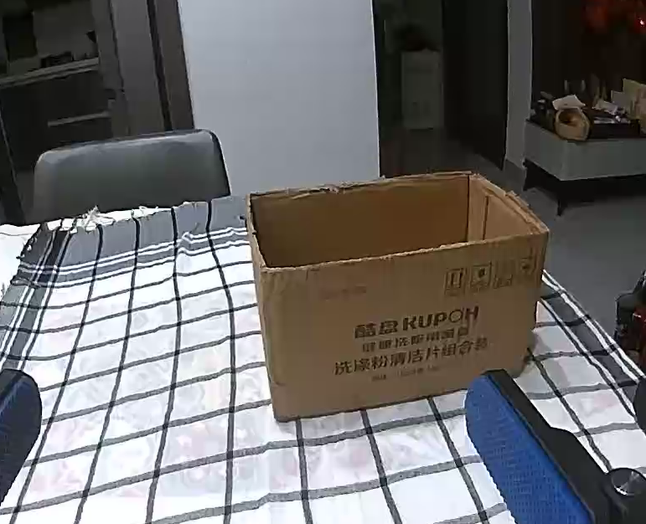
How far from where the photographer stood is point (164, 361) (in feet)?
1.644

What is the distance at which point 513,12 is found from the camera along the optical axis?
2469mm

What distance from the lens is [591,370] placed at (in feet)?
1.489

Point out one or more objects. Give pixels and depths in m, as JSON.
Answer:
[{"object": "checked tablecloth", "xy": [176, 496], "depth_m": 0.356}, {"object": "open brown cardboard box", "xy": [398, 304], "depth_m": 0.382}]

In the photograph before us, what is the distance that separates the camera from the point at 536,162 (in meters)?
2.526

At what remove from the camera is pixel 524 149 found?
8.688 ft

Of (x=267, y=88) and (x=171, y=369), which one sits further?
(x=267, y=88)

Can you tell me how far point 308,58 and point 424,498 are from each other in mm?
1412

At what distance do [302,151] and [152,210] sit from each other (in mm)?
882

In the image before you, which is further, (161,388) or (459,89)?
(459,89)

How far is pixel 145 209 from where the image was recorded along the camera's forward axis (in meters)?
0.845

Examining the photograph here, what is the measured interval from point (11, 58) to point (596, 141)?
3.879 m

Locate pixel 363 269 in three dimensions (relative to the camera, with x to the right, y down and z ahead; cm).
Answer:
(2.8, 0.5, 36.2)

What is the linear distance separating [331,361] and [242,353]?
143 millimetres

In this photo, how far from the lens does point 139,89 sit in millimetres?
1582

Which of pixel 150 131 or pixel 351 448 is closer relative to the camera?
pixel 351 448

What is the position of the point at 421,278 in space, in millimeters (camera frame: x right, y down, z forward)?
(72, 12, 375)

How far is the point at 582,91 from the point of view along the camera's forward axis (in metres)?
2.459
